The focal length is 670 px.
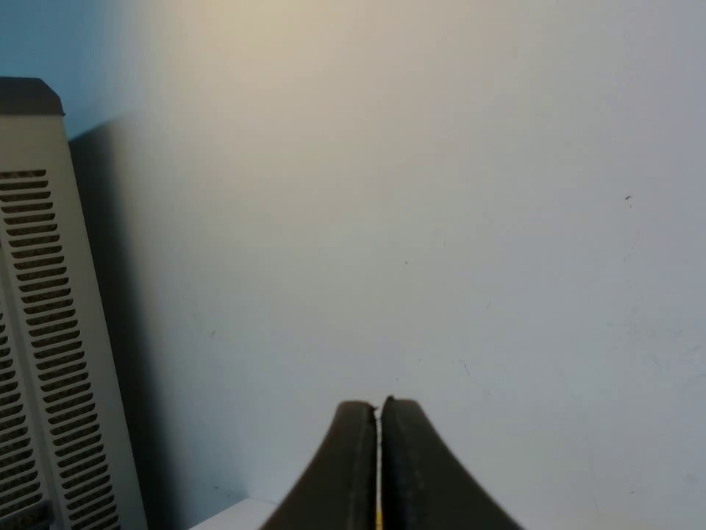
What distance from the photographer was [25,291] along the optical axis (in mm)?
984

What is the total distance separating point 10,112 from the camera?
97.7cm

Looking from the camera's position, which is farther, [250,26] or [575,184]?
[250,26]

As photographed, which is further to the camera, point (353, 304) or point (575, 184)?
point (353, 304)

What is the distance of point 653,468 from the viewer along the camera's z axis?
1.934ft

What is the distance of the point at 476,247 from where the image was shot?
64.5 centimetres

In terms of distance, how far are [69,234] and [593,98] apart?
810mm

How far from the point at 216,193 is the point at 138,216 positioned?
0.200 meters

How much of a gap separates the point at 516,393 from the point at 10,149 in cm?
78.4

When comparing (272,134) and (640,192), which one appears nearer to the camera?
(640,192)

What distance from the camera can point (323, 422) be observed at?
0.854 m

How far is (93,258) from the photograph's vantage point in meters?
1.147

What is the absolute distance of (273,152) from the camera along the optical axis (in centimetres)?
79.8

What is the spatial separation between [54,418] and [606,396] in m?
0.806

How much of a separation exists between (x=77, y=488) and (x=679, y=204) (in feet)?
3.112

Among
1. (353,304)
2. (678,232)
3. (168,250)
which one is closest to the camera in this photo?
(678,232)

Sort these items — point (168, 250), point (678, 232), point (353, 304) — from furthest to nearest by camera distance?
point (168, 250), point (353, 304), point (678, 232)

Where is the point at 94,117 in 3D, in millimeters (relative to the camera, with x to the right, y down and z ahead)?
(-397, -226, 1035)

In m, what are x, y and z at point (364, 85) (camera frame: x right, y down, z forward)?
(0.012, -0.184, 0.688)

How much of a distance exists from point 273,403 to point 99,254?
43.2 centimetres

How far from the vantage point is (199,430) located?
1.050 m

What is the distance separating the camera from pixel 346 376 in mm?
804

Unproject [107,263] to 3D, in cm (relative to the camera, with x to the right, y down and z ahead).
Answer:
(-40.7, -0.2, 111.1)
